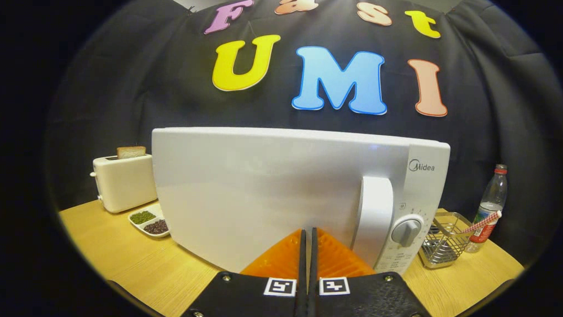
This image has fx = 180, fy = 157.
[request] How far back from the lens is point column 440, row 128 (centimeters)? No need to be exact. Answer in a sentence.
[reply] From the viewpoint of this photo, point column 440, row 128 is 48 cm away.
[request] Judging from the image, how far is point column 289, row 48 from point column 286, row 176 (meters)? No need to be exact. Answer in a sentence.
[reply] The real-world distance between point column 289, row 48 and point column 286, row 176 is approximately 0.70 m.
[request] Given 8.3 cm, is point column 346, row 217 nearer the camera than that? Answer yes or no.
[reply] No
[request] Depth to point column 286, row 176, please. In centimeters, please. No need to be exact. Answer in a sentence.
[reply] Point column 286, row 176 is at a depth of 15 cm.
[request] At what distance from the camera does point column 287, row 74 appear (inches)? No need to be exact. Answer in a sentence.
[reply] From where the picture was taken, point column 287, row 74 is about 24 in away.
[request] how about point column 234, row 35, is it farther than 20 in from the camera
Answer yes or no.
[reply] Yes
